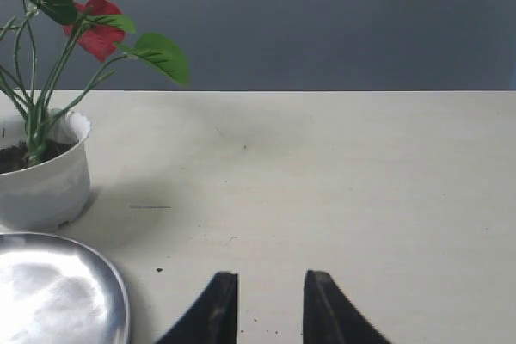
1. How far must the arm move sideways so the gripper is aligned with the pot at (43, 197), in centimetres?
left 20.1 cm
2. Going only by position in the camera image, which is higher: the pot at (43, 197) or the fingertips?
the pot at (43, 197)
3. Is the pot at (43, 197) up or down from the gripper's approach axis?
down
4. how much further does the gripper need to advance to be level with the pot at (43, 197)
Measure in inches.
about 10.0 in
